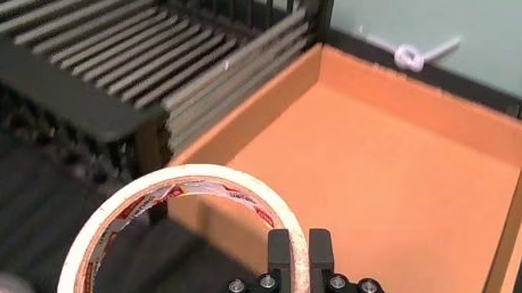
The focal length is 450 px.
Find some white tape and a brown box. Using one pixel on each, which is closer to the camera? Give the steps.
White tape: pixel (226, 182), depth ≈ 19.1 cm
Brown box: pixel (421, 178), depth ≈ 33.8 cm
Comparison: 19.1 < 33.8
Closer to the camera: white tape
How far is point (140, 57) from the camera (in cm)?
42.6
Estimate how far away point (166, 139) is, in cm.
27.3
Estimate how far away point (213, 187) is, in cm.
19.6
